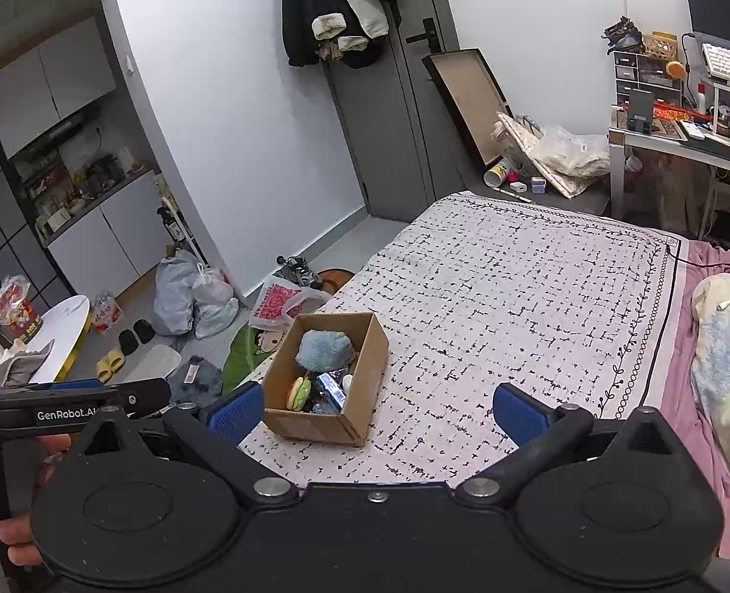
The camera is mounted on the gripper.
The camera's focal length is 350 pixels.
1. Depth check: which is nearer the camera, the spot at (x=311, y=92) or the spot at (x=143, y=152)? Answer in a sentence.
The spot at (x=311, y=92) is closer to the camera.
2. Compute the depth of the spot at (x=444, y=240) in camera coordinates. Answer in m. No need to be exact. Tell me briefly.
0.8 m, roughly.
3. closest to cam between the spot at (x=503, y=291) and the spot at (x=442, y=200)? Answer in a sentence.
Pretty sure it's the spot at (x=503, y=291).
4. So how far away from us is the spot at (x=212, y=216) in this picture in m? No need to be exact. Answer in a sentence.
The depth is 1.4 m.
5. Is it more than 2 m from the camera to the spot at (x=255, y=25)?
no
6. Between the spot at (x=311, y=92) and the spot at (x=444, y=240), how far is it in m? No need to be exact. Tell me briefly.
Looks like 1.2 m.
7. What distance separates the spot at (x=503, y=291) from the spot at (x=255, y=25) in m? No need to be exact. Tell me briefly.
1.5 m or so.
